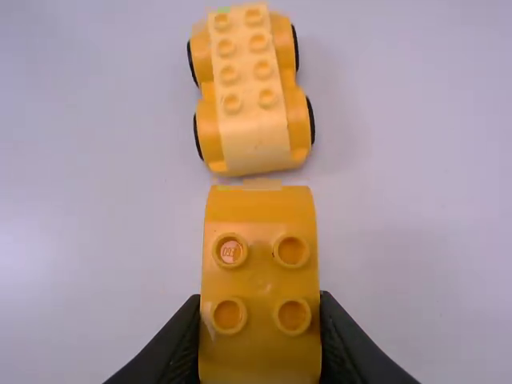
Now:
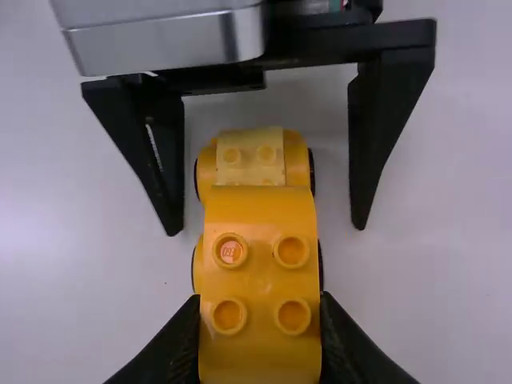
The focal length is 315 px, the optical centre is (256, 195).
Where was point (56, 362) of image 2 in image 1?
[72, 260]
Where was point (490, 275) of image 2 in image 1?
[457, 125]
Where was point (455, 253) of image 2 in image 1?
[426, 111]
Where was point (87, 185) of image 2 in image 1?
[79, 103]
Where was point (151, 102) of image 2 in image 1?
out of view
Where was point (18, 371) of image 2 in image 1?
[36, 274]
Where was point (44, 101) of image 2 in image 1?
[20, 34]
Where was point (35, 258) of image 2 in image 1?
[36, 174]
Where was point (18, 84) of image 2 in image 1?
out of view
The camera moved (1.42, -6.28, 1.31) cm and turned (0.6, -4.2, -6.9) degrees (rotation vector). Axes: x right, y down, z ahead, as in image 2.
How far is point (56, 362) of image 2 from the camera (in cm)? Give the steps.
Same point in image 1: (72, 260)
Lens distortion: small
Corrected for the turn = (72, 260) rotated by (-0.6, 4.2, 6.9) degrees = (95, 240)
Parallax in y = 240 − 362 = -122 px
Pixels from centre = 240 − 195 = 45 px
Depth = (focal length × move down − pixels from centre × move ahead) ÷ parallax = (315 × (-6.28) − 45 × 1.31) ÷ (-122) = (-1978.2 − 58.95) ÷ (-122) = -2037.15 ÷ (-122) = 16.7 cm
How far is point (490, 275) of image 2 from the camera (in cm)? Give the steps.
Same point in image 1: (457, 125)
Lens distortion: small
Corrected for the turn = (457, 125) rotated by (-0.6, 4.2, 6.9) degrees = (498, 152)
Parallax in y = 152 − 275 = -123 px
Pixels from centre = 152 − 195 = -43 px
Depth = (focal length × move down − pixels from centre × move ahead) ÷ parallax = (315 × (-6.28) − (-43) × 1.31) ÷ (-123) = (-1978.2 − (-56.33)) ÷ (-123) = -1921.87 ÷ (-123) = 15.6 cm
